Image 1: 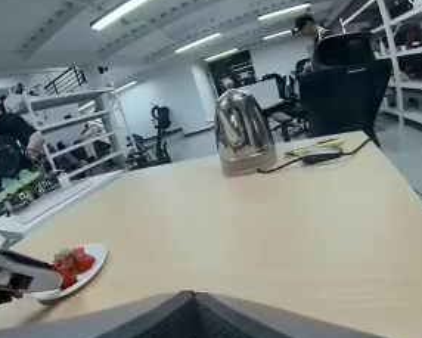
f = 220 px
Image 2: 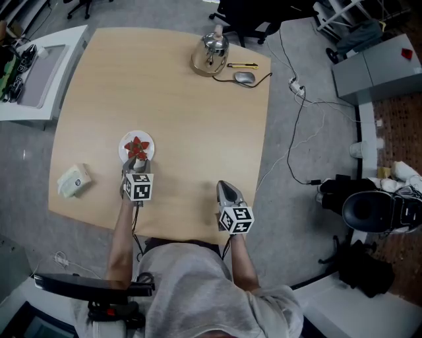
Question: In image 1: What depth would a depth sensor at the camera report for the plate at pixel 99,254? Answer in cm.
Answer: 36 cm

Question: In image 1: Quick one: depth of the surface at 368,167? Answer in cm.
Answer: 40 cm

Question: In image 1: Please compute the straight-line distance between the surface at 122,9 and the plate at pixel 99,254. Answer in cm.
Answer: 324 cm

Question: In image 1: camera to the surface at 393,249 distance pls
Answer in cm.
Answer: 21 cm

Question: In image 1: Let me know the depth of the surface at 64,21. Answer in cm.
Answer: 243 cm

